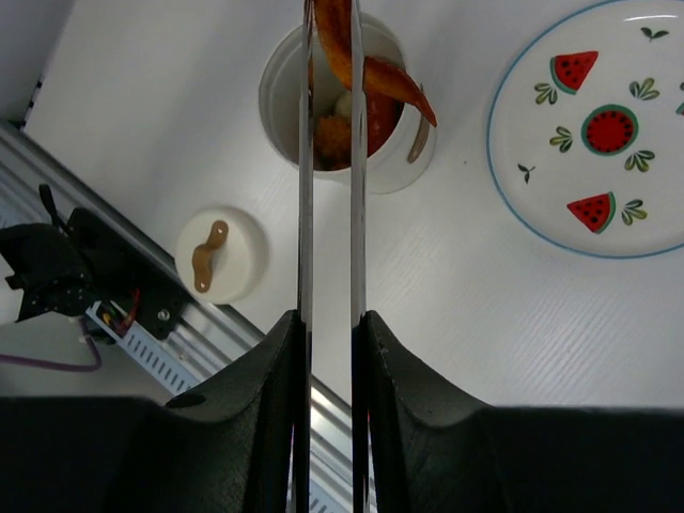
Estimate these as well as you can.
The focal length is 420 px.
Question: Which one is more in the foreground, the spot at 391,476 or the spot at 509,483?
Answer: the spot at 509,483

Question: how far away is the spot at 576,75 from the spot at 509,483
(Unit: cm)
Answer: 40.3 centimeters

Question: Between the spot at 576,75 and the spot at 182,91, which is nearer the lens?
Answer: the spot at 576,75

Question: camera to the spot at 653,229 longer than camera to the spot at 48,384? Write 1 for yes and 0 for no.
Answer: 0

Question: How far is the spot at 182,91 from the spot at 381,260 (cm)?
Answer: 30.0 centimeters

